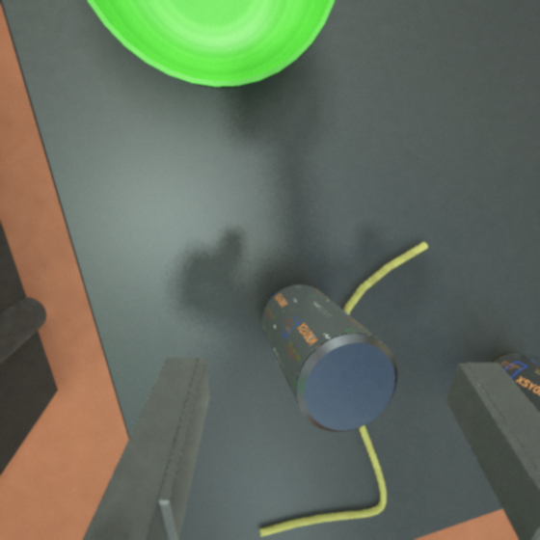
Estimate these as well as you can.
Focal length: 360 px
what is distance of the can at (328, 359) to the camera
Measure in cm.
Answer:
around 21 centimeters
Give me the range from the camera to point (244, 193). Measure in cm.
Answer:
around 30 centimeters
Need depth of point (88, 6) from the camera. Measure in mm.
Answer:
around 249 millimeters
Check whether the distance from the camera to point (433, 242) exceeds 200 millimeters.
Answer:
yes
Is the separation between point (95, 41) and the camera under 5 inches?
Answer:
no
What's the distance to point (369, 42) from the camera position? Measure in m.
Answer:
around 0.29 meters
